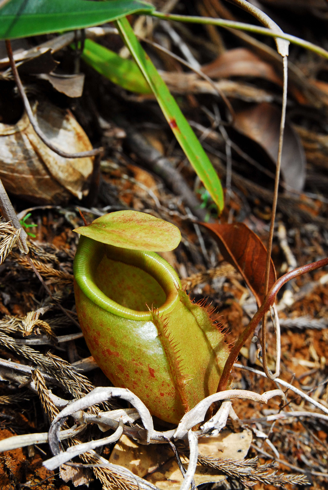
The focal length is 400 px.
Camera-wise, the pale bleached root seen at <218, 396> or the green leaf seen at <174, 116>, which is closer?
pale bleached root

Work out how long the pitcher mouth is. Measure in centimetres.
5.1

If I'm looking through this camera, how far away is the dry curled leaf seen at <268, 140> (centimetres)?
33.7

